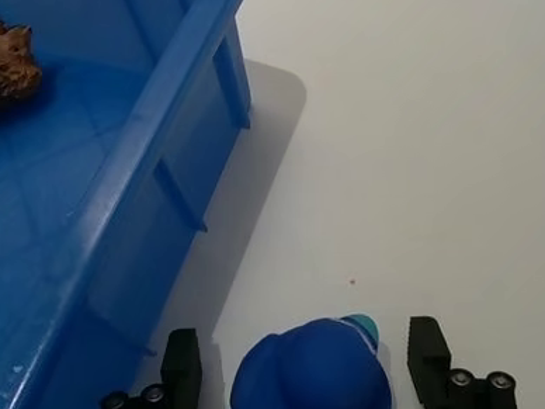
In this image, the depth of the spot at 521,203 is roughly 7.8 inches.
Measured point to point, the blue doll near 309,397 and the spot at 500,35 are 7.0 inches apart.
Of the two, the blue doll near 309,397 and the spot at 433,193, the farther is the spot at 433,193.
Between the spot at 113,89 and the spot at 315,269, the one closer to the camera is the spot at 315,269.
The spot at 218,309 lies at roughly 7.5 inches from the camera.
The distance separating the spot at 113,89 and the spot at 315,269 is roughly 4.6 inches.
